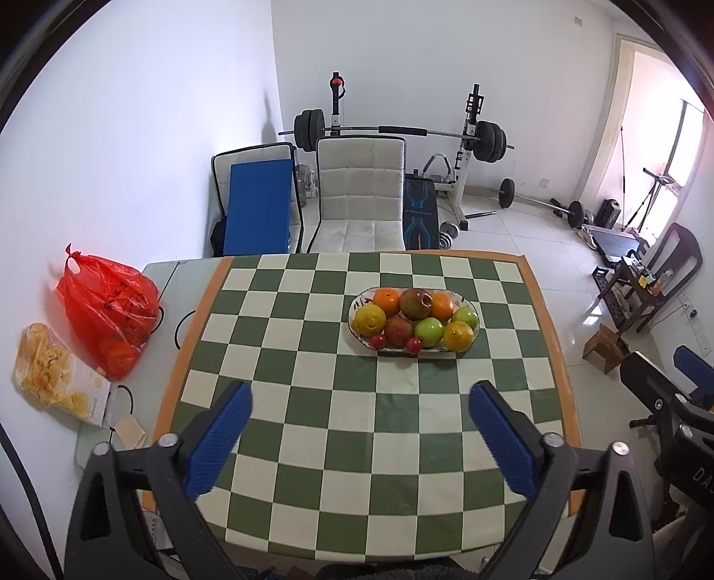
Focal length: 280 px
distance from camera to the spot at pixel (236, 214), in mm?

1068 mm.

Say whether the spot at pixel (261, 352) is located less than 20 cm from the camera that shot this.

No.

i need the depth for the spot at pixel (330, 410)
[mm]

459 mm.

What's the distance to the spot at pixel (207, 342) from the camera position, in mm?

542 mm.

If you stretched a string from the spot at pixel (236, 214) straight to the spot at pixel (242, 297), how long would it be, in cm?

63.2 cm.

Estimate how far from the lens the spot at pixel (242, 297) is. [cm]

62.1 cm.

